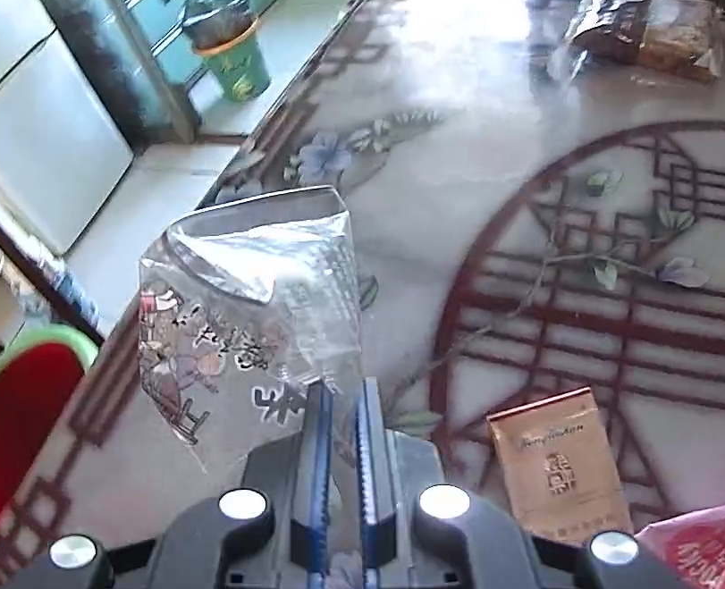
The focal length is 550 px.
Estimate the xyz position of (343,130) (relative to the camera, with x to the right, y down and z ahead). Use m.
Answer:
(-0.016, -0.143, 0.465)

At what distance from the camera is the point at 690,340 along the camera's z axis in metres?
0.280

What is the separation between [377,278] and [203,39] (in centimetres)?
173.1

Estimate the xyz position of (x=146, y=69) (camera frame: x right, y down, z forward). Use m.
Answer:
(-0.731, -0.755, 1.647)

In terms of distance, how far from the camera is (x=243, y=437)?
0.425 ft

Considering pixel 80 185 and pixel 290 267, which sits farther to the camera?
pixel 80 185

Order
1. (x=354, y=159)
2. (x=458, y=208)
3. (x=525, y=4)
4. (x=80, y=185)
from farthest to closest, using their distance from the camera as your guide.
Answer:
(x=80, y=185) > (x=525, y=4) > (x=354, y=159) > (x=458, y=208)

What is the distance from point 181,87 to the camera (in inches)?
70.79

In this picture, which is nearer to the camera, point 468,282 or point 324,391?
point 324,391

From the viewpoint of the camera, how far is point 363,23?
57.4cm

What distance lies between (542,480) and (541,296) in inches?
4.86

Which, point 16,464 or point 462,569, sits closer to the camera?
point 462,569

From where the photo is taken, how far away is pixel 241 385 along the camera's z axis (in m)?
0.128

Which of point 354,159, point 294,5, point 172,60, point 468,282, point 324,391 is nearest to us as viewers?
point 324,391

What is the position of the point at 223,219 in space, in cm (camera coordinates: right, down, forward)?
(-3.7, -2.0, 14.2)

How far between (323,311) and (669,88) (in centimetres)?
43.2

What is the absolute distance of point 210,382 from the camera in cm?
13.0

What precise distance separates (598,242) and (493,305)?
0.084 metres

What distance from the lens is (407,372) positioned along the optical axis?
1.045 feet

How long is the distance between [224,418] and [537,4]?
57.4cm

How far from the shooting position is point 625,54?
16.67 inches

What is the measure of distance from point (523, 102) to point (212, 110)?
1801mm

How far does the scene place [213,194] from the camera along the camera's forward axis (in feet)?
1.504
